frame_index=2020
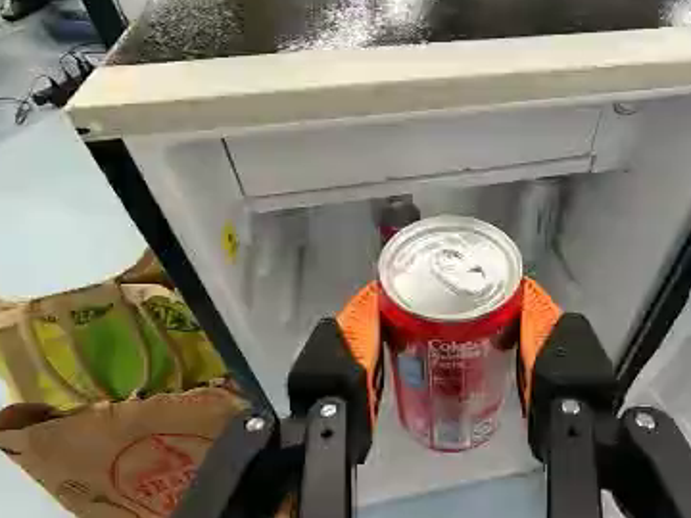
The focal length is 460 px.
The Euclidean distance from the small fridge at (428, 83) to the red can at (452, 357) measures 6.6 inches.
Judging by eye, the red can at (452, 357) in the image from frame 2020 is 6.9 inches from the camera.
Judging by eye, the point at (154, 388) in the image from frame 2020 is 40.7 inches from the camera.
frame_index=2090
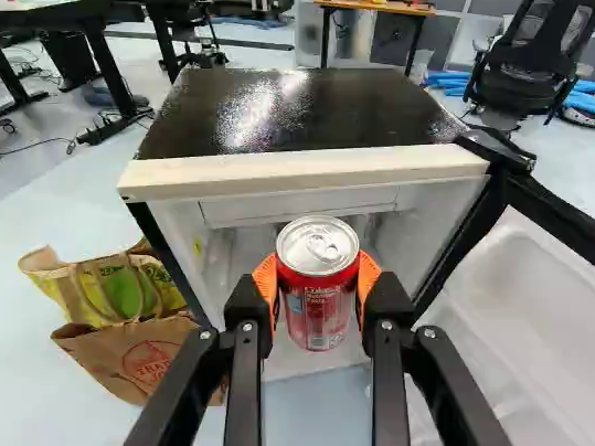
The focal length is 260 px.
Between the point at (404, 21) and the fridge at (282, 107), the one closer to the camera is the fridge at (282, 107).
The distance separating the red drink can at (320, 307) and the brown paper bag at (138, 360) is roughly 30.0 inches.
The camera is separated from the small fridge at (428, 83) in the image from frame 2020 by 10.3 inches.
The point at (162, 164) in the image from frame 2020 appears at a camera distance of 12.1 inches.
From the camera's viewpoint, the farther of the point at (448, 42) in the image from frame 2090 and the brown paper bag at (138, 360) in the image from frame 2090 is the point at (448, 42) in the image from frame 2090.
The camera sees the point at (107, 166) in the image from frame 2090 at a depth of 66.3 inches.
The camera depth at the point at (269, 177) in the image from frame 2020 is 13.3 inches.
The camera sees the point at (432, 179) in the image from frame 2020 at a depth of 13.1 inches.
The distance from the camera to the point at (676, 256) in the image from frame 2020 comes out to 14.0 inches.
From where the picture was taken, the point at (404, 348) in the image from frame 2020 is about 7.2 inches away.
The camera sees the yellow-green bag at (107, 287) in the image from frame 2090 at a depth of 36.3 inches.
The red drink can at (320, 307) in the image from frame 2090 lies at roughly 7.3 inches from the camera.
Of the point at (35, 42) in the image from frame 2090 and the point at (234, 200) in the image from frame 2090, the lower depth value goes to the point at (234, 200) in the image from frame 2090.
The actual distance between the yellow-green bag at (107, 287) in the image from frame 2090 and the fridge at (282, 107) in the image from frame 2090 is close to 34.7 inches.
